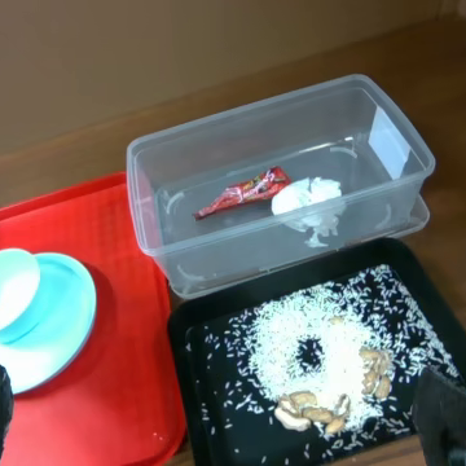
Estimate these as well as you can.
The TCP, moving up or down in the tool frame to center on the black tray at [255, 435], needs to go 11 inches down.
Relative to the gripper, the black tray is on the right.
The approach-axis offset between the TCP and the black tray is 8 inches.
